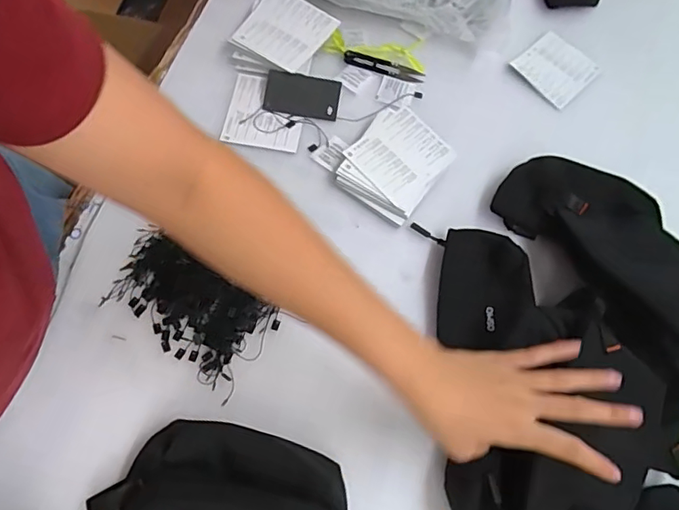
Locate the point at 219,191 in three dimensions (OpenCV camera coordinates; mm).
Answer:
(-74, -40, 325)

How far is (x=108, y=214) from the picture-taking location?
1.849 ft

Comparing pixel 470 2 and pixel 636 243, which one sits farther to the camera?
pixel 470 2

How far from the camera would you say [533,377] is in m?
0.414

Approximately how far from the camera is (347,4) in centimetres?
68.2

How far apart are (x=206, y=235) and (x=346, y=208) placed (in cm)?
27.3

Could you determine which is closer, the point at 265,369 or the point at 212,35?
the point at 265,369

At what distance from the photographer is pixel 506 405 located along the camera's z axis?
390 millimetres

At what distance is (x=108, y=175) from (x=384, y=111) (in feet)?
1.291

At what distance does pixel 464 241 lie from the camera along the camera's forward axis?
566mm

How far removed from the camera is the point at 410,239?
57.9 cm

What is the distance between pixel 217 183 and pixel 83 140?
0.250 feet

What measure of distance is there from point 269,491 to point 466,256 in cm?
30.2

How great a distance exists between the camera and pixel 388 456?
1.553 feet

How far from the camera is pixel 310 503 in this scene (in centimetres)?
43.2

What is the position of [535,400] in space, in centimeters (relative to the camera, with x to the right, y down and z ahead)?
(15.4, 11.3, 40.7)

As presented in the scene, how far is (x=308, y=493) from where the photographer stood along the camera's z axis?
0.438 m

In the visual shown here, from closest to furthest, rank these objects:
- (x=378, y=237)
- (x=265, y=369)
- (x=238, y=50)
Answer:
(x=265, y=369) → (x=378, y=237) → (x=238, y=50)

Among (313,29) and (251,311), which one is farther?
(313,29)

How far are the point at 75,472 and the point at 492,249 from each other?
451 mm

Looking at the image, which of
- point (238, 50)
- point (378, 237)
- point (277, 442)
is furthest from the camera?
point (238, 50)

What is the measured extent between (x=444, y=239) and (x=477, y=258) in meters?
0.045

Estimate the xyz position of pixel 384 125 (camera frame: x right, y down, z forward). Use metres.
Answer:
(0.054, -0.153, 0.610)
